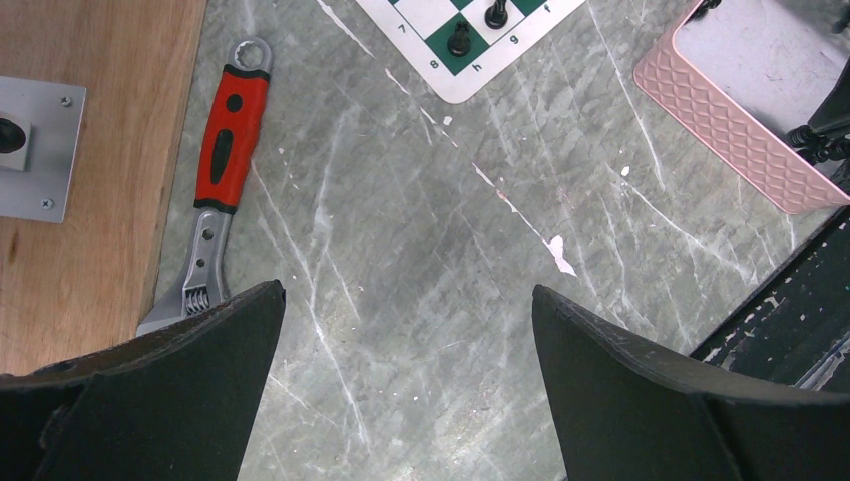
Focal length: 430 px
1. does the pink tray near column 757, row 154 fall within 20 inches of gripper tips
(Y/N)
Y
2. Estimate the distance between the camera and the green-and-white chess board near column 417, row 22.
13.2 inches
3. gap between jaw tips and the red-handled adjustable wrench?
8.8 inches
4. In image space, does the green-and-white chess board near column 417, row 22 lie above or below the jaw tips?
above
